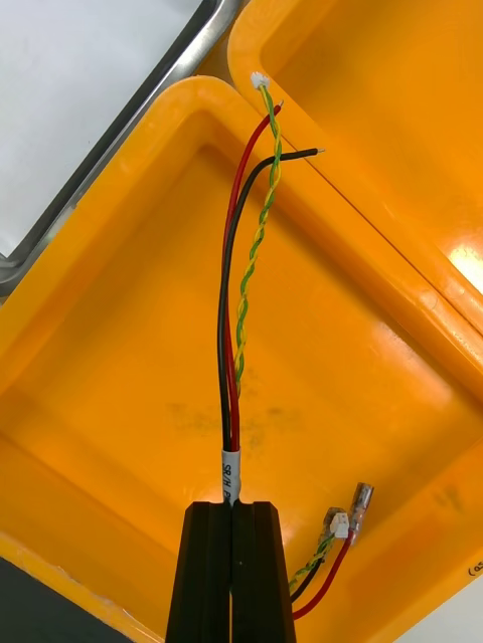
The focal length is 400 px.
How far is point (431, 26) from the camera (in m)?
0.24
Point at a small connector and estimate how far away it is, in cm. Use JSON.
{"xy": [339, 525], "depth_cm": 31.8}
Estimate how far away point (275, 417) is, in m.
0.30
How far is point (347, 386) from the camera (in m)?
0.30
